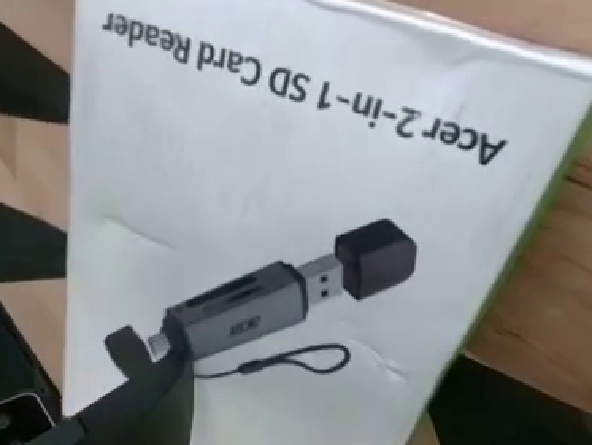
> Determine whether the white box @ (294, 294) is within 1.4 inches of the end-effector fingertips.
Yes.
